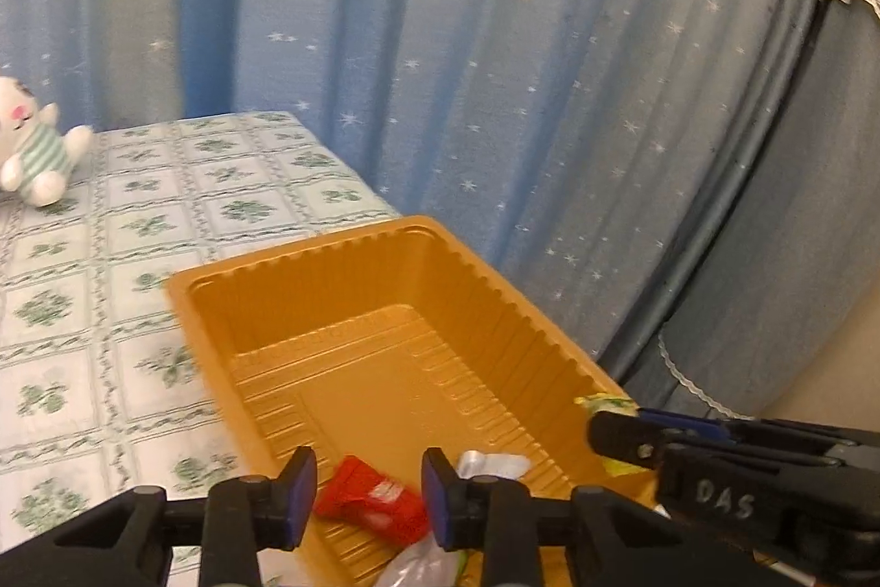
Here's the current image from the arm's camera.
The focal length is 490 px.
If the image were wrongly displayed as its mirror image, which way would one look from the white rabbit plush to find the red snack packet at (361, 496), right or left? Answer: Left.
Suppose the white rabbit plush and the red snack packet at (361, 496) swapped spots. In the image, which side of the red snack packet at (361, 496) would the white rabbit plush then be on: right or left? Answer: Right.
